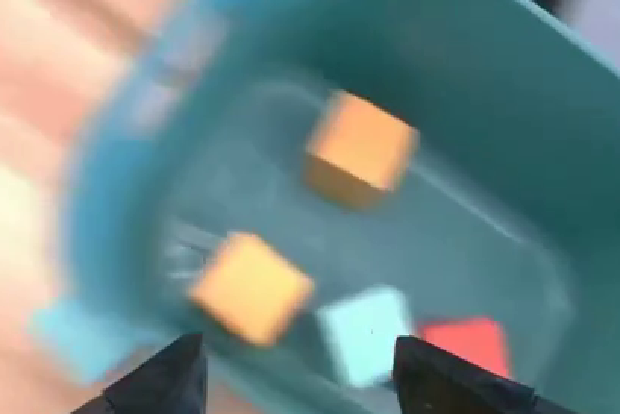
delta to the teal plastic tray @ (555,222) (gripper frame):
Right by 11.5 centimetres / up by 0.3 centimetres / forward by 10.4 centimetres
